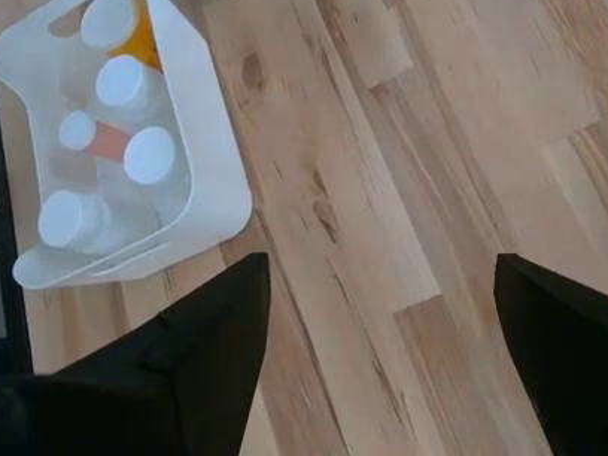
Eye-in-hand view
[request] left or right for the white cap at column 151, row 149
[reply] I'd say left.
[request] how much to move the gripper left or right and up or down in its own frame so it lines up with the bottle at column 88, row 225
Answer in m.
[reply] The gripper should go 0.168 m left and 0.070 m down.
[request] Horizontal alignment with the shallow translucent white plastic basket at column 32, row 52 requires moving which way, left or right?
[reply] Pretty sure it's left.
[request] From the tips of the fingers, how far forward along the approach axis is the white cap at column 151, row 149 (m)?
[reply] That'd be 0.182 m.
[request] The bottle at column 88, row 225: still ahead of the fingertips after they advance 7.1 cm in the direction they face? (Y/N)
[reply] Y.
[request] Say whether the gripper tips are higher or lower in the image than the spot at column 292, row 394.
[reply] The gripper tips are higher in the image.
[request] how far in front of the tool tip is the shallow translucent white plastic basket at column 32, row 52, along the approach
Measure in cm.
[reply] Roughly 26.6 cm ahead of the tips.
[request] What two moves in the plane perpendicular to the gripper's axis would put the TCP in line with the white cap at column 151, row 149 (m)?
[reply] You'd move 0.125 m left and 0.023 m down.
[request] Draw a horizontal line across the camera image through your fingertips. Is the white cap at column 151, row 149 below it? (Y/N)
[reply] N.
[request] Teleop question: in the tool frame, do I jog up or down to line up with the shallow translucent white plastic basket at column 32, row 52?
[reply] Shift up.
